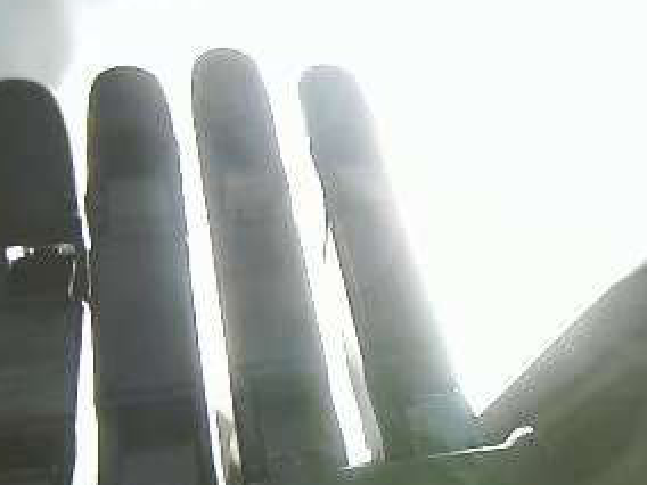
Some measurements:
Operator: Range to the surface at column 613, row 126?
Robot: 747 millimeters
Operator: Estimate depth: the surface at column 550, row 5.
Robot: 621 millimeters
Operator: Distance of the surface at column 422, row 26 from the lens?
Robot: 545 millimeters
